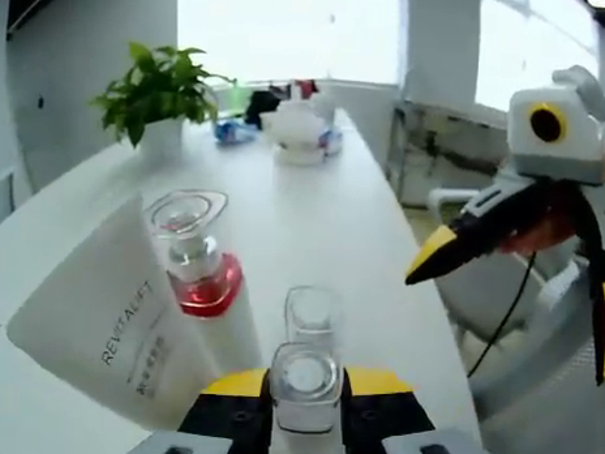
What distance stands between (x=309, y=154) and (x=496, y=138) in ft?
6.202

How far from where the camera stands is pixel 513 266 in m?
0.854

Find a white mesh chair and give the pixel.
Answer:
(583, 414)

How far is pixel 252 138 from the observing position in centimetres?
87.6

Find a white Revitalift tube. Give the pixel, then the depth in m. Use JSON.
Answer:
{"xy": [121, 321], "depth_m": 0.063}

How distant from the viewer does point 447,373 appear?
202mm

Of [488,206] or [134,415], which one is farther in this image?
[488,206]

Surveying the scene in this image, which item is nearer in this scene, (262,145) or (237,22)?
(262,145)

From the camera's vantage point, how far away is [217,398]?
0.256 feet

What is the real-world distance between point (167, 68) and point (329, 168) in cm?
53.4

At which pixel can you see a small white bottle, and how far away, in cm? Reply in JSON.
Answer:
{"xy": [304, 389], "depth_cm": 9.1}

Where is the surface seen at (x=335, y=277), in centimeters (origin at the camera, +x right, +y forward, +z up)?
(3.9, 31.8, -5.8)

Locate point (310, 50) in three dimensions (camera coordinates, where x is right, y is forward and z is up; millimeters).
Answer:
(68, 1737, 1308)

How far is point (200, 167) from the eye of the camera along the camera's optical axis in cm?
65.8

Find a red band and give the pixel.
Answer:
(207, 292)

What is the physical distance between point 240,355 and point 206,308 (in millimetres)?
44

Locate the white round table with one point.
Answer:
(9, 425)

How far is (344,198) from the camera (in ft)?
1.612

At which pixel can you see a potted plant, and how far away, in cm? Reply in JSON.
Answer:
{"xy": [155, 94], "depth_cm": 57.0}

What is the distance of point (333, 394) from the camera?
0.089 meters

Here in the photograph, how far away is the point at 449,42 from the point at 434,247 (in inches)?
87.24

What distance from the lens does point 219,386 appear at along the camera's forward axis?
8.8cm

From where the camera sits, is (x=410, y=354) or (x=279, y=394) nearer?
(x=279, y=394)
